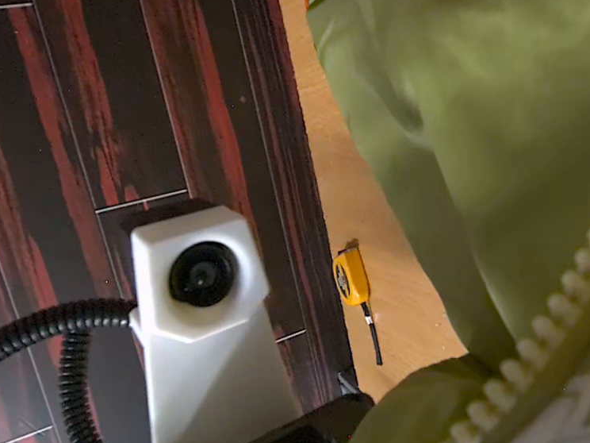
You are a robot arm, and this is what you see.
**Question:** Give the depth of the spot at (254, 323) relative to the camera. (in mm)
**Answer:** The camera is 173 millimeters from the spot at (254, 323).

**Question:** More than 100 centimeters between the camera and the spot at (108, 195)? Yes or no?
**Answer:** no

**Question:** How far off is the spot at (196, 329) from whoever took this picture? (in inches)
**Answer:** Looks like 6.4 inches.

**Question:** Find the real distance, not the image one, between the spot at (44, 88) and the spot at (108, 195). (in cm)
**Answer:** My estimate is 13.3 centimeters.

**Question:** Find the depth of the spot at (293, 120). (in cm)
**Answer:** Approximately 77.0 centimeters.

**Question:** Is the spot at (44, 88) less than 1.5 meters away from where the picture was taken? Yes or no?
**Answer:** yes

